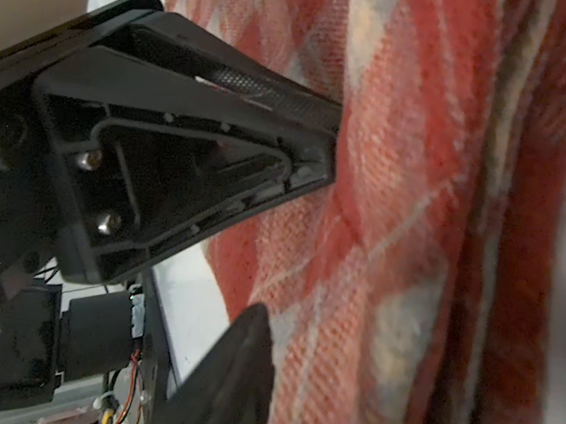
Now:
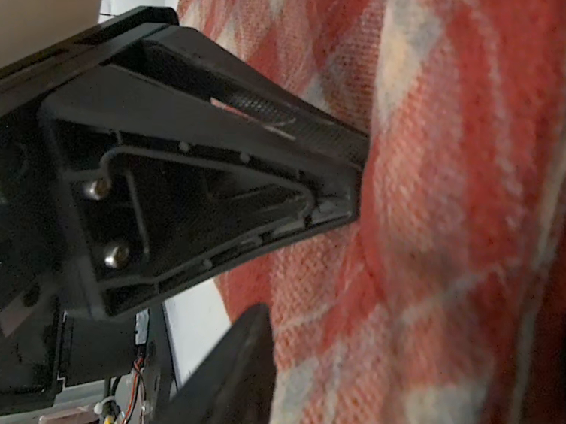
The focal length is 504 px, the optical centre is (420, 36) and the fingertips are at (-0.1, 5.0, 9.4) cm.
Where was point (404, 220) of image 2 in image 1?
[376, 164]
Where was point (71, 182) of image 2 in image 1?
[65, 154]
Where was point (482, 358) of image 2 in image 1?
[438, 260]
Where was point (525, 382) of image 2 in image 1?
[490, 299]
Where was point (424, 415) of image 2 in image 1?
[391, 317]
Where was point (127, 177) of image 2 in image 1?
[117, 149]
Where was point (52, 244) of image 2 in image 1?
[49, 213]
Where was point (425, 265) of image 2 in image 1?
[394, 197]
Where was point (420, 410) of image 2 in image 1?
[388, 313]
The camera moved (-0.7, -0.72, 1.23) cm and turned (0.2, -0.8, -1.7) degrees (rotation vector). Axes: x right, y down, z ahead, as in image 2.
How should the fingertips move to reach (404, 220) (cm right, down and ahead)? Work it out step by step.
Same point in image 1: (376, 164)
Lens distortion: small
With the camera's turn undone = (376, 164) rotated by (-0.2, 0.8, 1.7) degrees = (379, 164)
Parallax in y = 164 - 220 = -56 px
Pixels from centre = 164 - 36 = 128 px
Depth = (focal length * move down - pixels from centre * move ahead) / parallax = (504 * (-0.72) - 128 * 1.23) / (-56) = (-362.88 - 157.44) / (-56) = -520.32 / (-56) = 9.3 cm
Right of the camera ≈ -0.3 cm
Down from the camera ≈ 3.2 cm
Offset = (right, down, depth) - fingertips = (-0.3, 3.2, 9.3) - (-0.1, 5.0, 9.4) = (-0.2, -1.8, -0.1) cm
Is that point where the fingertips would close? maybe
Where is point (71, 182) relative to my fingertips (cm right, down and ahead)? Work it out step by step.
Same point in image 1: (65, 154)
Lens distortion: small
With the camera's turn undone = (65, 154) rotated by (-0.2, 0.8, 1.7) degrees = (72, 144)
Parallax in y = 144 - 182 = -38 px
Pixels from centre = 144 - 36 = 108 px
Depth = (focal length * move down - pixels from centre * move ahead) / parallax = (504 * (-0.72) - 108 * 1.23) / (-38) = (-362.88 - 132.84) / (-38) = -495.72 / (-38) = 13.0 cm
Right of the camera ≈ -9.0 cm
Down from the camera ≈ 3.5 cm
Offset = (right, down, depth) - fingertips = (-9.0, 3.5, 13.0) - (-0.1, 5.0, 9.4) = (-8.9, -1.5, 3.6) cm
Is that point where the fingertips would close? no
